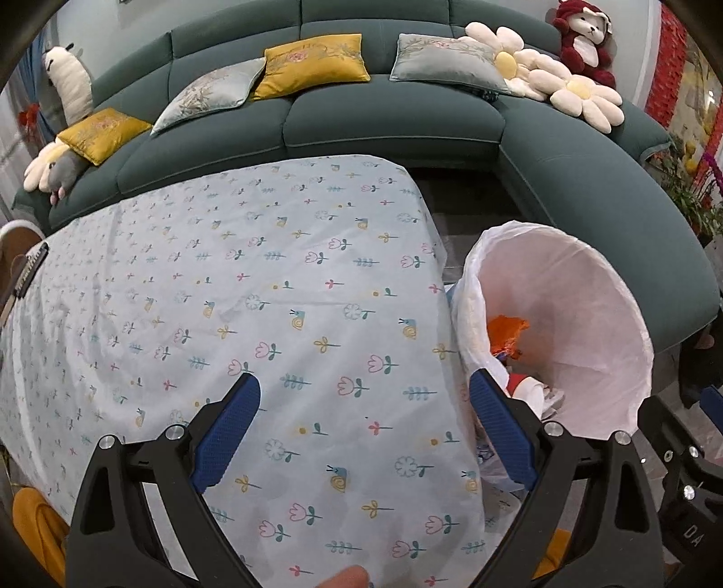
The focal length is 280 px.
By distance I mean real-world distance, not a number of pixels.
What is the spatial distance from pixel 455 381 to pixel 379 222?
0.623 ft

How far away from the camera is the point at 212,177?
401mm

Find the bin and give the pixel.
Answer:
(624, 326)

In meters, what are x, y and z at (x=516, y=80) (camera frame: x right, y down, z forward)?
(0.710, -0.983, 0.849)

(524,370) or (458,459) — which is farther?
(524,370)

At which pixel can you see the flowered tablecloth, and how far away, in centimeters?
(271, 281), 26.7 centimeters

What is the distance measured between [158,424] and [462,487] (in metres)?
0.259

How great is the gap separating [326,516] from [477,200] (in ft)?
3.683

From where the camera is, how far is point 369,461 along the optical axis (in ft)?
0.568

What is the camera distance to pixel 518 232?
10.12 inches

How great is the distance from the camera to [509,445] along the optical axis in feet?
0.239

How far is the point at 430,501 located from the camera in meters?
0.152

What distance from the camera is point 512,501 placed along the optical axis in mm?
224

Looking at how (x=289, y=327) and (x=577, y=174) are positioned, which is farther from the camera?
(x=577, y=174)

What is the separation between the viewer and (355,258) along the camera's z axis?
0.278m

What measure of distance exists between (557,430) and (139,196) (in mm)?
661

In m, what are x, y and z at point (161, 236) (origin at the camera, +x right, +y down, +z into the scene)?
(-0.292, -0.083, 0.323)

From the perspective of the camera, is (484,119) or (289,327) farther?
(484,119)

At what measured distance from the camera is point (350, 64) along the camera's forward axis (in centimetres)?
72.6
